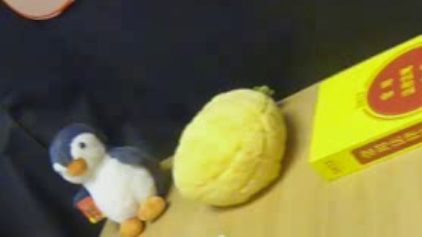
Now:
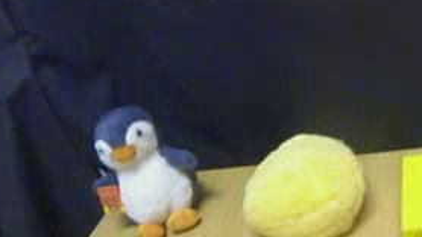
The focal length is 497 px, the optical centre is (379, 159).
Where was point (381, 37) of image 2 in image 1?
out of view
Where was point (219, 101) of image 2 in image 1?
[172, 85]
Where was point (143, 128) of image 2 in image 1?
[85, 139]
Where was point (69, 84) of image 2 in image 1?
[52, 118]
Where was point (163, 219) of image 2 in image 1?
[135, 214]
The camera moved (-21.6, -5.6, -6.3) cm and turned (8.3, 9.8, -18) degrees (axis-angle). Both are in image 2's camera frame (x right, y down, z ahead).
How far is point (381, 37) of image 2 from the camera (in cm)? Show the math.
In image 1: out of view, so can't triangulate
Depth ≈ 84.9 cm
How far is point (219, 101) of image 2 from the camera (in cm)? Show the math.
In image 1: (172, 85)
Lens distortion: too large to triangulate
Depth ≈ 97.8 cm
